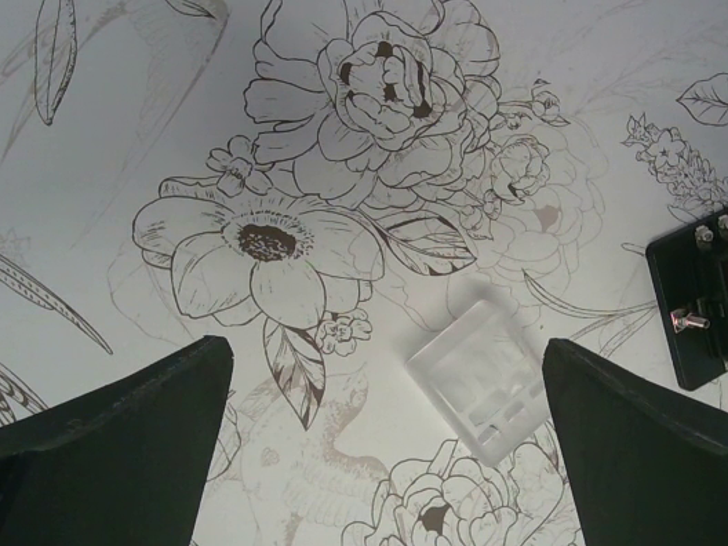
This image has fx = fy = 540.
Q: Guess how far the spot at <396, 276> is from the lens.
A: Somewhere near 23.7 centimeters.
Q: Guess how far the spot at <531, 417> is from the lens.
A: Somewhere near 24.2 centimeters.
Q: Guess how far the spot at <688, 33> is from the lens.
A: Somewhere near 25.5 centimeters.
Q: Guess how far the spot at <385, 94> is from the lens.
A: Somewhere near 22.7 centimeters.
